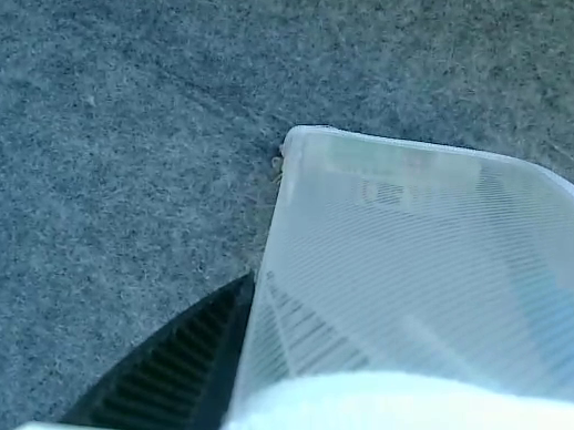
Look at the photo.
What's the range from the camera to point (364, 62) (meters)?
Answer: About 0.230 meters.
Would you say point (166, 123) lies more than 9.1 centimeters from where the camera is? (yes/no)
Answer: Yes.
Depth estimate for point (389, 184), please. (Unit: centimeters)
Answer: The depth is 22.6 centimeters.
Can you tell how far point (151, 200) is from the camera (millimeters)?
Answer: Approximately 221 millimeters.
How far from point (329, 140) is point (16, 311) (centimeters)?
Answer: It comes to 15.7 centimeters.
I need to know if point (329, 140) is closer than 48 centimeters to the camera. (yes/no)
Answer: Yes.
